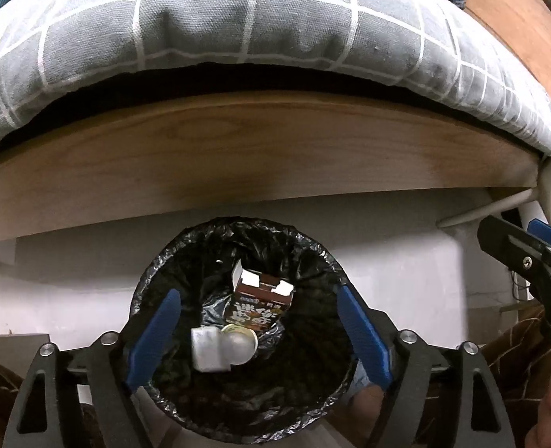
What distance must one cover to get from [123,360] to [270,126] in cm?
17.0

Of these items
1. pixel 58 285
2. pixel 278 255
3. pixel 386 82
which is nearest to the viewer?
pixel 386 82

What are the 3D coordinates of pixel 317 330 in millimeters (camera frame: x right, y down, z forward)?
(67, 163, 342)

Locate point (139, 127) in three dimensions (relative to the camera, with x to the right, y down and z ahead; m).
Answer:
(-0.092, -0.067, 0.137)

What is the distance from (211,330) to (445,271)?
700 mm

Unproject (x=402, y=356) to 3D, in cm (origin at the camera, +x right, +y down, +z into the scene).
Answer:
(4.4, 4.4, 6.6)

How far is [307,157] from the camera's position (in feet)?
0.725

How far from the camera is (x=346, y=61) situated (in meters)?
0.102

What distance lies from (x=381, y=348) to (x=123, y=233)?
1.881 ft

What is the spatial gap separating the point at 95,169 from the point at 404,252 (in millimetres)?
694

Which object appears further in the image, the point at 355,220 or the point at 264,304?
the point at 355,220

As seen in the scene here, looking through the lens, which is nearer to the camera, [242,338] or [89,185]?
[89,185]

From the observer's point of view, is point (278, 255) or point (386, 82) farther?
point (278, 255)

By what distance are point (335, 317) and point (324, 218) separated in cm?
32.2

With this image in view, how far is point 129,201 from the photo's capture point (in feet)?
0.739

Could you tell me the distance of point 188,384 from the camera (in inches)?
10.34

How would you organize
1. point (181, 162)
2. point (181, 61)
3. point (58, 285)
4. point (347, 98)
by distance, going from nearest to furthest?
point (181, 61) → point (347, 98) → point (181, 162) → point (58, 285)

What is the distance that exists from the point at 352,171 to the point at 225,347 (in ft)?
1.092

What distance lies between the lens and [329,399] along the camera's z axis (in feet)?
0.767

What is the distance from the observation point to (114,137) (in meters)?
0.137

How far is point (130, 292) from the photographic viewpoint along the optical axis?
45.5 cm

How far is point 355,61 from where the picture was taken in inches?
4.00

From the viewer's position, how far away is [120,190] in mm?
202
